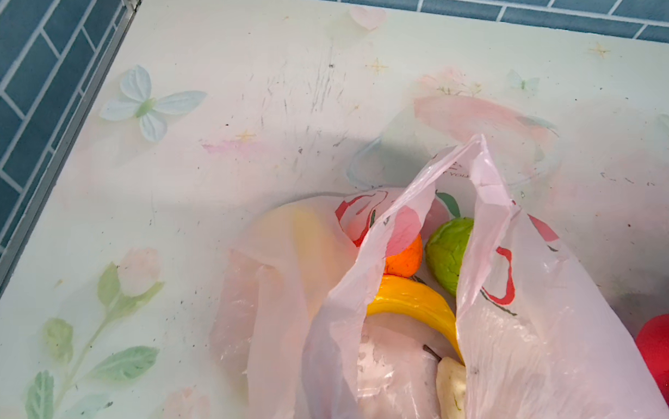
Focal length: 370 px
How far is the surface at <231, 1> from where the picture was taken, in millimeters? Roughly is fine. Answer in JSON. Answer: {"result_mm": 546}
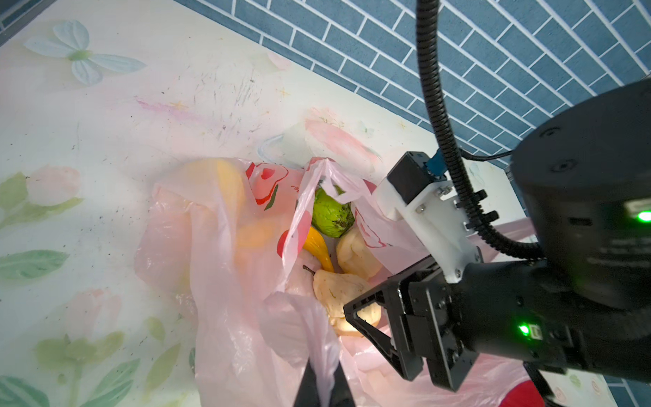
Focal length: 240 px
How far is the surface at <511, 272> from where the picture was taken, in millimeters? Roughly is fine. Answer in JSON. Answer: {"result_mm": 120}
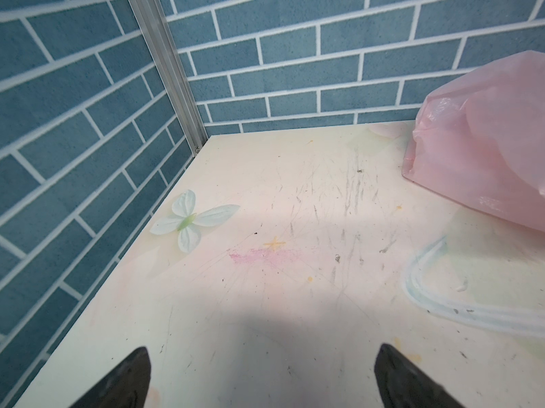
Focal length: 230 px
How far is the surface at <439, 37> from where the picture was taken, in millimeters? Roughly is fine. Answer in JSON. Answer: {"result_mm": 340}
